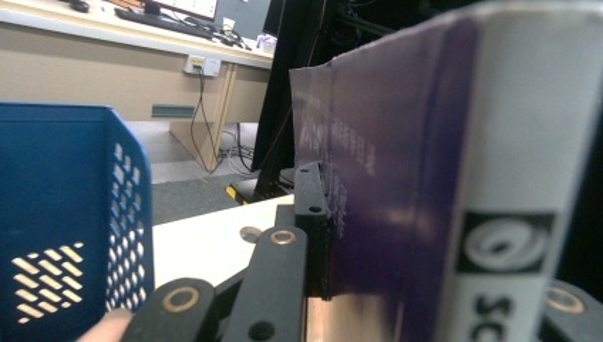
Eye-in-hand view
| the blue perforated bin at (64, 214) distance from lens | 265 mm |
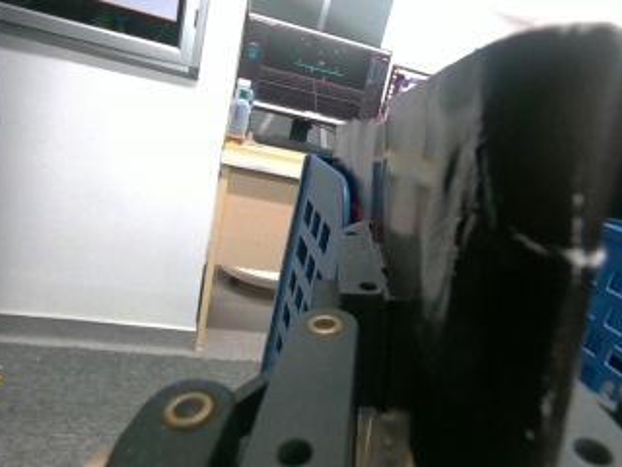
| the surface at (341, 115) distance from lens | 1802 mm |
